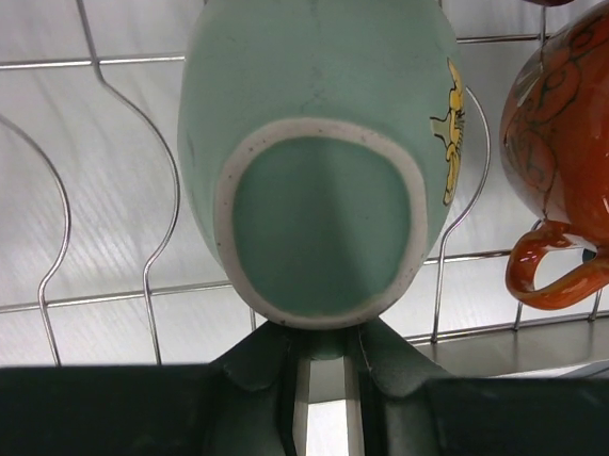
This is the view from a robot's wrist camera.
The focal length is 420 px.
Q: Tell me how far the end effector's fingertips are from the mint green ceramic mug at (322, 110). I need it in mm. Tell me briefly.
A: It's 88 millimeters.
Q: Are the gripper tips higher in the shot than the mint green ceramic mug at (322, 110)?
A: No.
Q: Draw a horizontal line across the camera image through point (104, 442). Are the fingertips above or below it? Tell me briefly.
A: The fingertips appear above point (104, 442) in the camera image.
